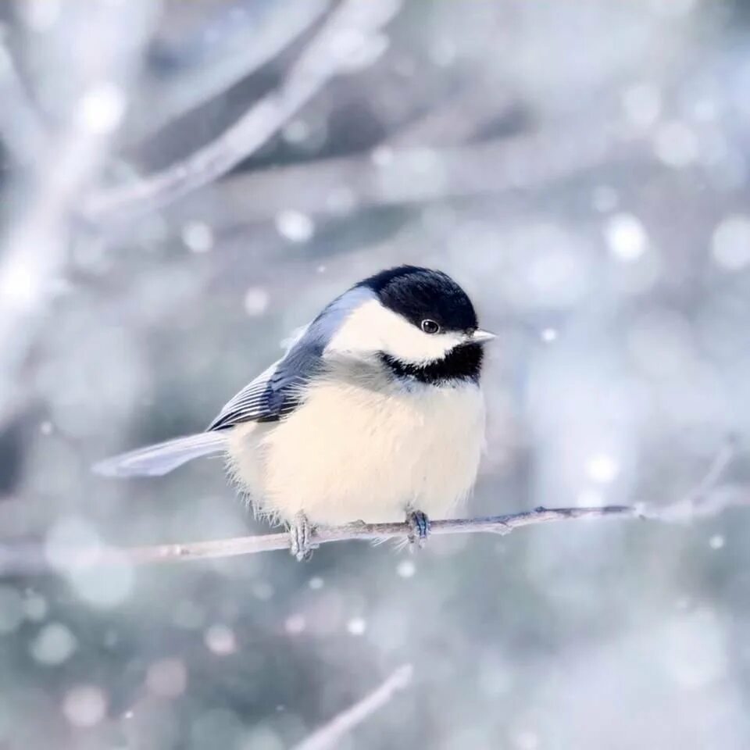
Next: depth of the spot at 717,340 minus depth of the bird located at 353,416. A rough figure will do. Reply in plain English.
By about 114 mm.
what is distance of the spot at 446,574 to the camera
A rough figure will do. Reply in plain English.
I'd say 443 mm.
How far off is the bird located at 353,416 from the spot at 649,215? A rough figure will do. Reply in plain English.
About 169 mm apart.
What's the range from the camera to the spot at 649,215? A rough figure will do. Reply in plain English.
I'd say 460 mm.
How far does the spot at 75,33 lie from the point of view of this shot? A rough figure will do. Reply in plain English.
That's 436 mm.
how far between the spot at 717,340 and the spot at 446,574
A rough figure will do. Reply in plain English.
It's about 128 mm.
